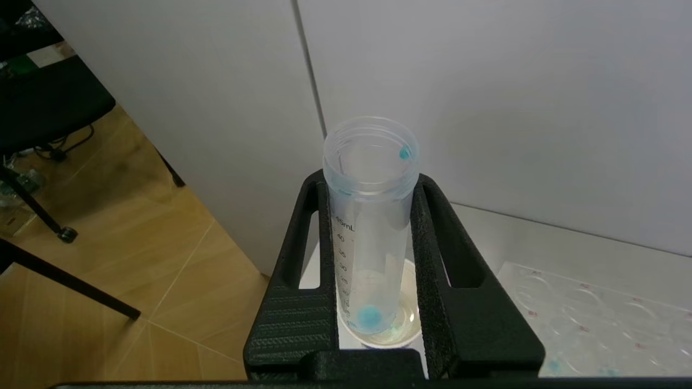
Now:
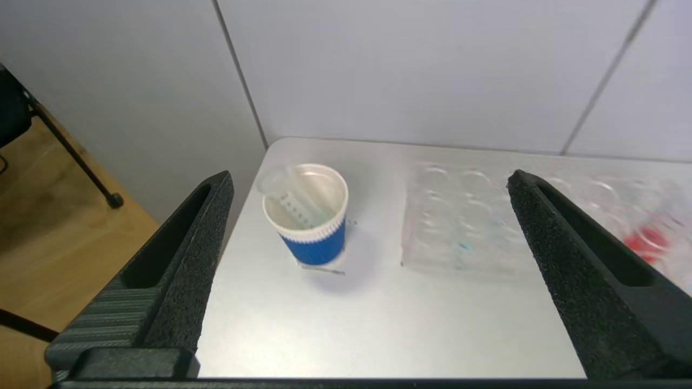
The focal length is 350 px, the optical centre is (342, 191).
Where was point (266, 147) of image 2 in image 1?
hidden
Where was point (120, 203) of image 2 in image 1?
[182, 183]
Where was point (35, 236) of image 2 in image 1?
[111, 203]
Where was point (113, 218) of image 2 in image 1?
[177, 195]
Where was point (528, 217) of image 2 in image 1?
on the gripper
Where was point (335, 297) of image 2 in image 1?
out of view
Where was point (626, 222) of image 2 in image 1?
out of view
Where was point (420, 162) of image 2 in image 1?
[516, 258]
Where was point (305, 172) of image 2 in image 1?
hidden
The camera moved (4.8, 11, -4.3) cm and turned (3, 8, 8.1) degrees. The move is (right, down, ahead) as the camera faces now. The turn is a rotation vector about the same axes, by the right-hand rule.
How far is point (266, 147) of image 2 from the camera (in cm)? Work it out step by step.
Match in image 1: hidden, so can't triangulate
Depth by eye ≈ 55.1 cm
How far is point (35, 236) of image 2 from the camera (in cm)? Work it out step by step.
Match in image 1: (111, 203)
Lens distortion: small
Without the rotation = (111, 203) rotated by (-3, -8, -8.1) degrees = (38, 264)
Disparity in y = 264 - 236 = 28 px
Pixels from centre = 264 - 191 = 73 px
Depth = (focal length · move down - pixels from centre · move ahead) / disparity = (350 · 11 - 73 · (-4.3)) / 28 = (3850 - (-313.9)) / 28 = 4163.9 / 28 = 148.7 cm
